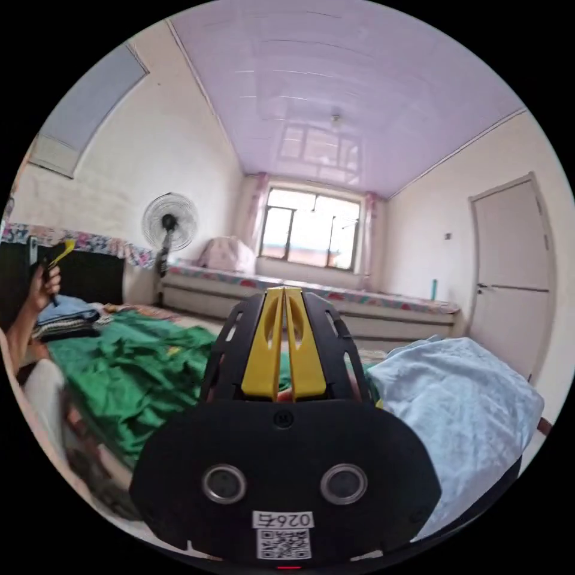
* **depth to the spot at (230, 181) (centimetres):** 350
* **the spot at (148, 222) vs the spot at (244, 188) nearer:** spot at (148, 222)
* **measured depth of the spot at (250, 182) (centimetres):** 416
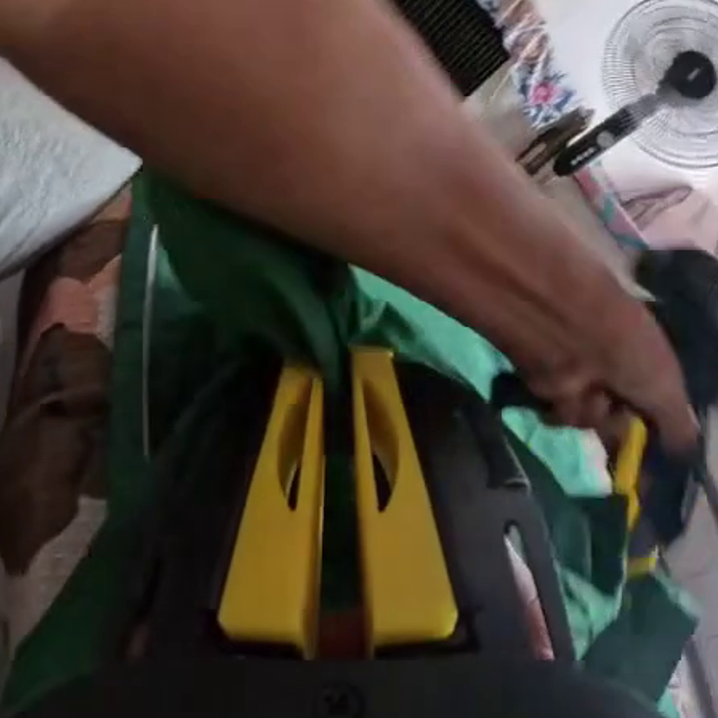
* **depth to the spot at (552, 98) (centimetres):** 171
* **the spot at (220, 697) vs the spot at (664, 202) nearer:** spot at (220, 697)
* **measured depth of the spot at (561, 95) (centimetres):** 171
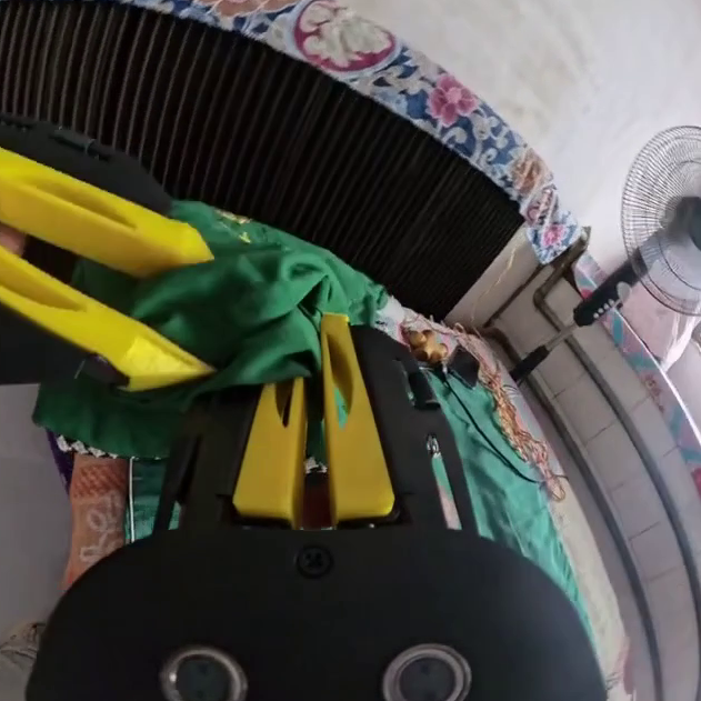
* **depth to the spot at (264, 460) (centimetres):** 7
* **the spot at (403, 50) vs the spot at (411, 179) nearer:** spot at (403, 50)
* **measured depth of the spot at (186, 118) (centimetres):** 49
